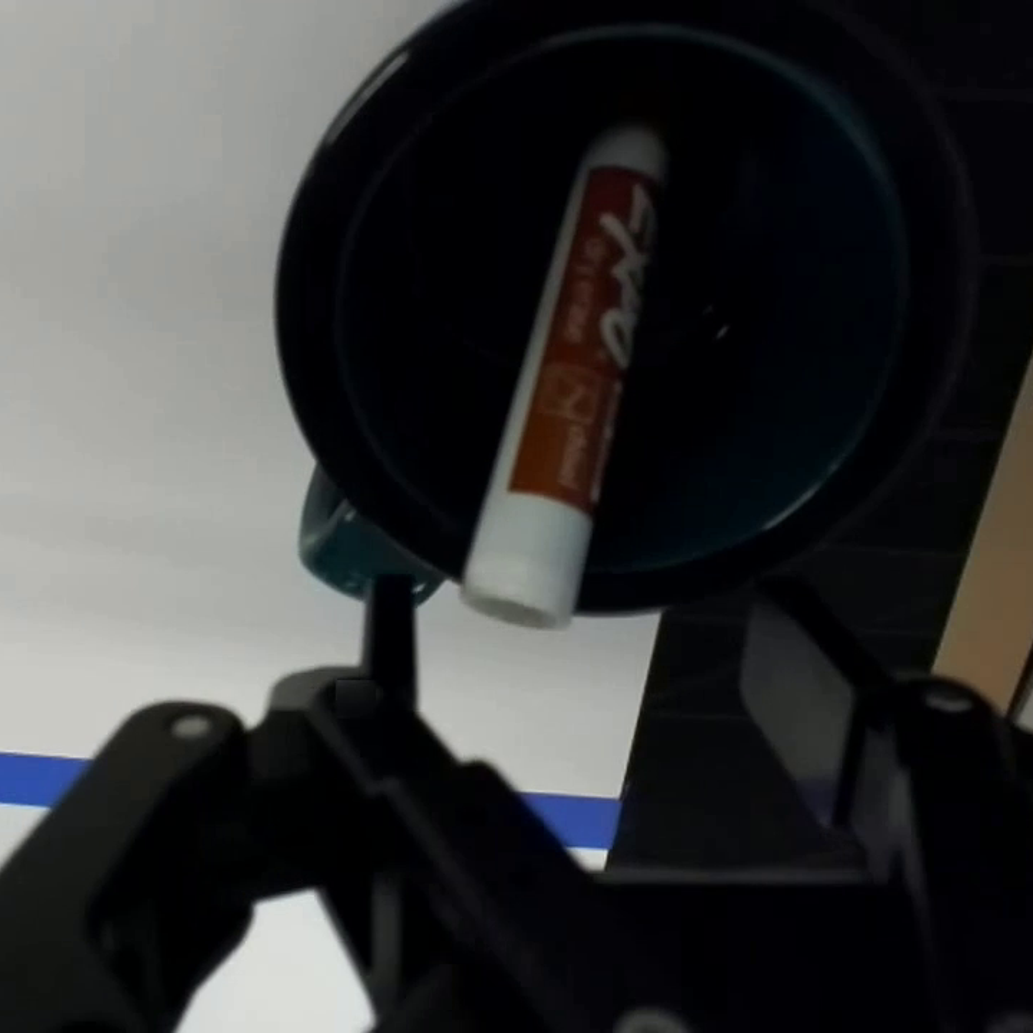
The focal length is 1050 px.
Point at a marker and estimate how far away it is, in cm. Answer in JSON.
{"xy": [520, 586], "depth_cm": 16.5}
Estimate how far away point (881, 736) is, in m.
0.12
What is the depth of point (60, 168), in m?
0.24
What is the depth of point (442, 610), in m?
0.30
